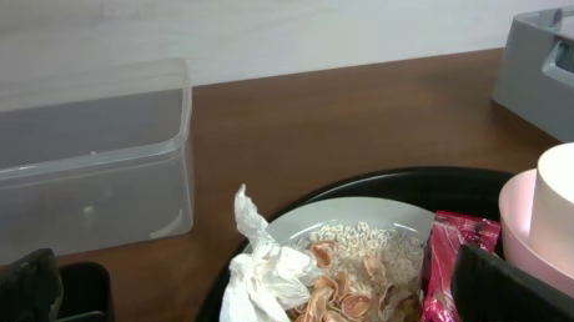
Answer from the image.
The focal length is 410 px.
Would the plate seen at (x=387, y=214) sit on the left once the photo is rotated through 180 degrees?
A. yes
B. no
A
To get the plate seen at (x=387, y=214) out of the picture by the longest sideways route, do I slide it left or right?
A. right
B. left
B
